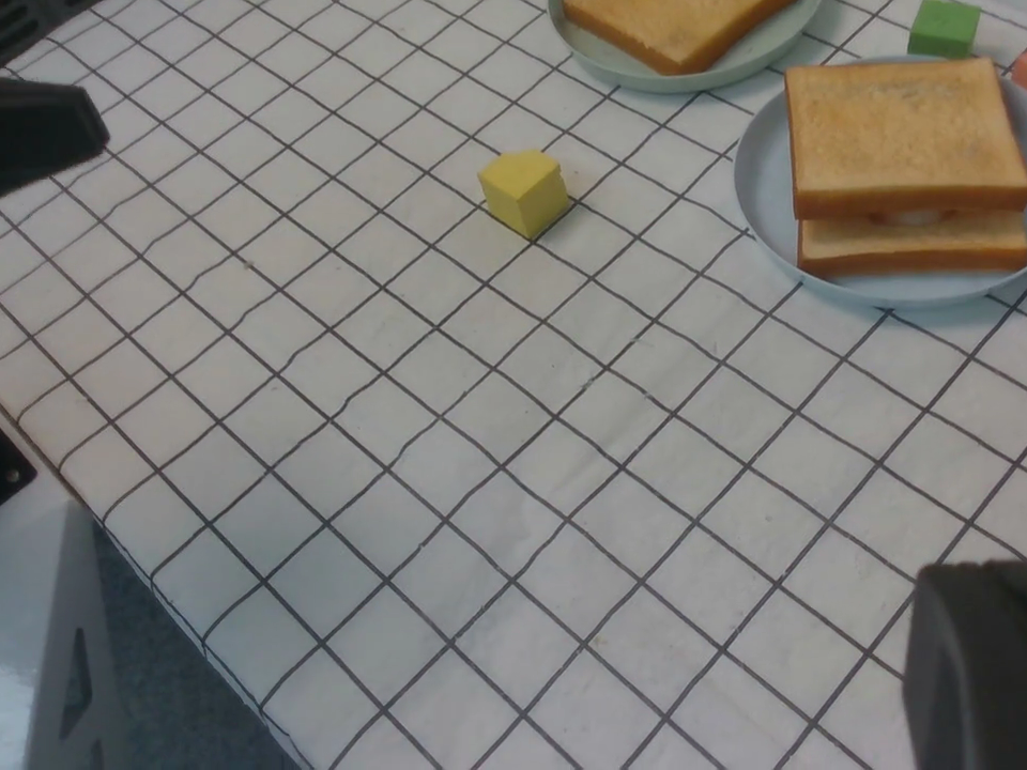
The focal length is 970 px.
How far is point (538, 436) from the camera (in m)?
0.51
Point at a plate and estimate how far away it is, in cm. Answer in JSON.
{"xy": [916, 290], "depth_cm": 52.0}
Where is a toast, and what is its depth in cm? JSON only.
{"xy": [972, 239], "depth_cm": 51.1}
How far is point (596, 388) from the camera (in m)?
0.52
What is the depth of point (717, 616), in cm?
44.4
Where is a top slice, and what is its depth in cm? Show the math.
Pixel: (901, 132)
Edge pixels: (792, 143), (1012, 134)
Size in the image = sqrt((1012 - 792)**2 + (143 - 134)**2) = 220 px
Real size ~ 11.4 cm
Depth = focal length * real size / size in the image = 970 * 11.4 / 220 = 50.3 cm
